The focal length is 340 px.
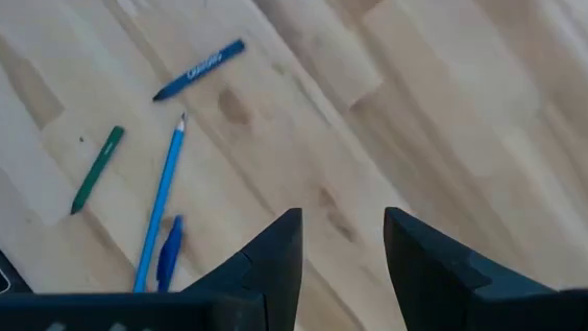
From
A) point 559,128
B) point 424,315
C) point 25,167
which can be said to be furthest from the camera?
point 25,167

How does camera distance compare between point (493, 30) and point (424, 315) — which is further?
point (493, 30)

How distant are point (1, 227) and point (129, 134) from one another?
152mm

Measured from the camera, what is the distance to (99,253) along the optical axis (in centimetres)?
30.8

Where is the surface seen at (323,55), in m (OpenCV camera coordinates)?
(0.024, -0.086, 0.266)

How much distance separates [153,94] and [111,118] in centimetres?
4.4

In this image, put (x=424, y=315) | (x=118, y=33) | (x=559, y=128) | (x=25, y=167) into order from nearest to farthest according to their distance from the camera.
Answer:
(x=424, y=315), (x=559, y=128), (x=118, y=33), (x=25, y=167)

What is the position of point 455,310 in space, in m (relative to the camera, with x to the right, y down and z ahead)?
(0.031, 0.027, 0.062)

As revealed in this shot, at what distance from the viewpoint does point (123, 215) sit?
301mm

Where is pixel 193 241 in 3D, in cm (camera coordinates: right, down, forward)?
(-8.5, 6.5, 29.4)

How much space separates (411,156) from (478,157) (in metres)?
0.05

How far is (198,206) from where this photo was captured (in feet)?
0.95

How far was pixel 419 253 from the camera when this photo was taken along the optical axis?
7.6 centimetres

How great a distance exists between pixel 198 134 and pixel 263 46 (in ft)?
0.29

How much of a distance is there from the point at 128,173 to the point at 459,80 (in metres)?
0.28

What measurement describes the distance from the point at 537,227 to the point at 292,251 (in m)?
0.26

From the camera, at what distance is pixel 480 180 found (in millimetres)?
256

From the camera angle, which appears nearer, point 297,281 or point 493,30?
point 297,281

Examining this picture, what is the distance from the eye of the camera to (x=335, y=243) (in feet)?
0.91

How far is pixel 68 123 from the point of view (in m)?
0.30

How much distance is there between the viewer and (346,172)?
10.66 inches

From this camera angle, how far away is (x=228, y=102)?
280mm
